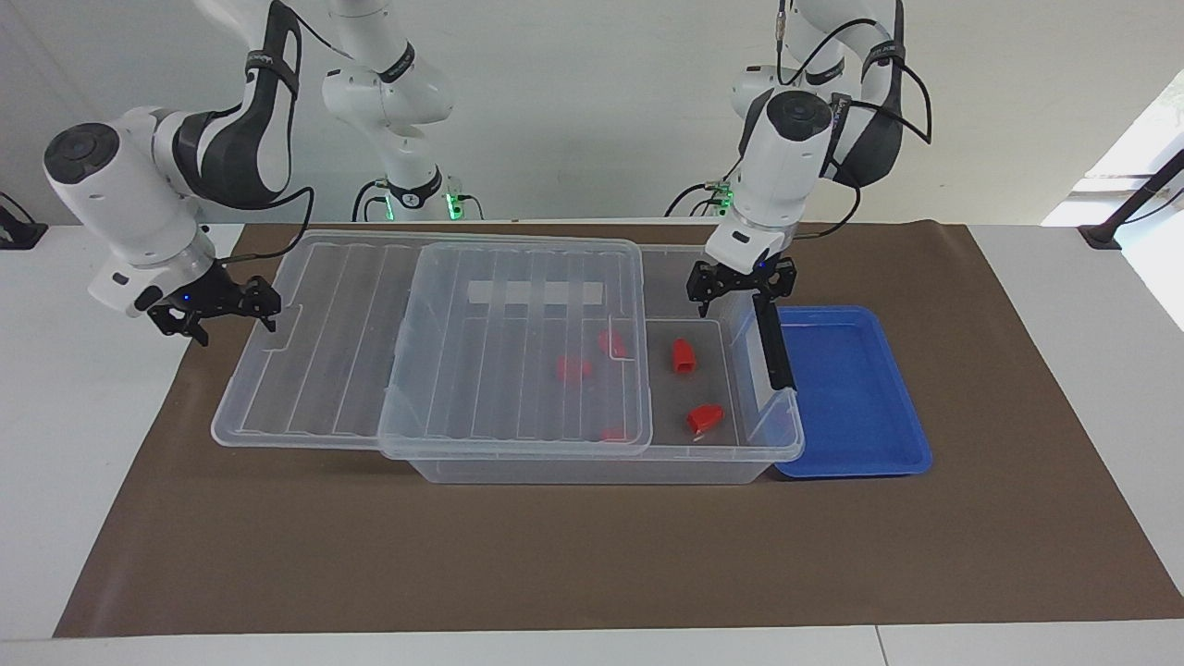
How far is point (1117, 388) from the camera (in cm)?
104.1
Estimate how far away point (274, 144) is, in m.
0.649
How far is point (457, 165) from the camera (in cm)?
185.7
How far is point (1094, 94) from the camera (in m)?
1.749
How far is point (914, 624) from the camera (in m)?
0.795
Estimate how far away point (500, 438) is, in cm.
75.3
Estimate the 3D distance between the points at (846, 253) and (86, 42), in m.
1.972
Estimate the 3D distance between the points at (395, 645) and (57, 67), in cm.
180.5
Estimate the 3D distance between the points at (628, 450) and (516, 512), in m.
0.240
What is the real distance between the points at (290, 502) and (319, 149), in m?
1.287
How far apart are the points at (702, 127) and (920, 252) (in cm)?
81.4
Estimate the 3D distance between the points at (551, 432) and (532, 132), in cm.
127.1
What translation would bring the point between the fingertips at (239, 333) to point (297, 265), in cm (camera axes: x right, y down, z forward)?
4.8, -11.0, 7.4
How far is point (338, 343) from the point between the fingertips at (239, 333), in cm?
15.1
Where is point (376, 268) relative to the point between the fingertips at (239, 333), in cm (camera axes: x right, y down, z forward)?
17.5, -10.5, 7.7
